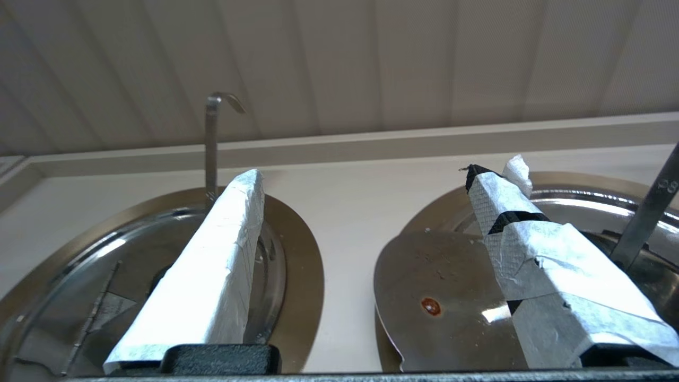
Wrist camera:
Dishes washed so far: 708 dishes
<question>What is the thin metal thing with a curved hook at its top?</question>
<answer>A utensil handle, probably a ladle's</answer>
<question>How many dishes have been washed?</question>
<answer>708 dishes</answer>
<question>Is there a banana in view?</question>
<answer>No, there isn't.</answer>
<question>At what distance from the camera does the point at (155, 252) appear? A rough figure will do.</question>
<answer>Roughly 12 inches.</answer>
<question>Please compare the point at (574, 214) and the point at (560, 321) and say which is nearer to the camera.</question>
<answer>The point at (560, 321).</answer>
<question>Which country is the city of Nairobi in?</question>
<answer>Nairobi is in Kenya.</answer>
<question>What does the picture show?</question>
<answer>Two white-wrapped gripper fingers reach over round, shiny metal dishes on a white surface, with a pale panelled wall behind.</answer>
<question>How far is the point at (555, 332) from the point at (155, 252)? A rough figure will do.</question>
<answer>Roughly 12 inches.</answer>
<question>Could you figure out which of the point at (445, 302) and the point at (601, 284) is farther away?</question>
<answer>The point at (445, 302).</answer>
